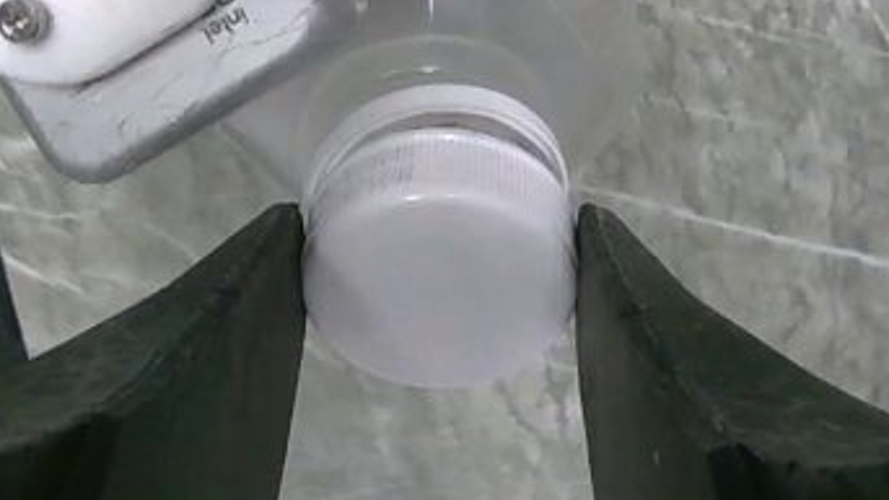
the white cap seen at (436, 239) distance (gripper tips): 1cm
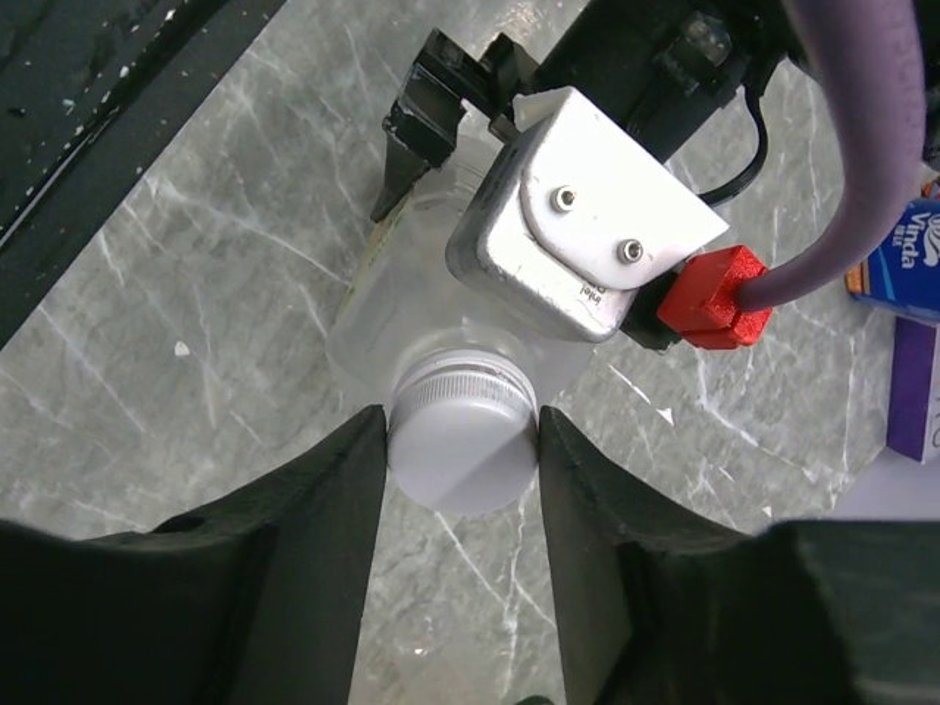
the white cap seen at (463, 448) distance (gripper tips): 1cm
